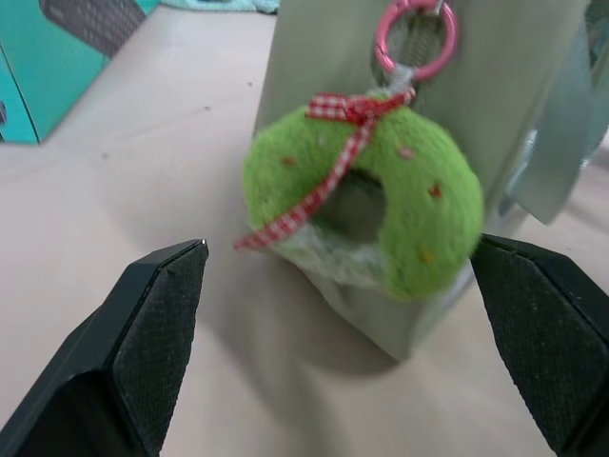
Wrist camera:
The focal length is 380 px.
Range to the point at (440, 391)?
Close to 152 mm.
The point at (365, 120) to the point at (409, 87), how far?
It's about 17 mm.
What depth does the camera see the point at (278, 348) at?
Depth: 159 mm.
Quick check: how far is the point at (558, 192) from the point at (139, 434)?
Around 160 mm.
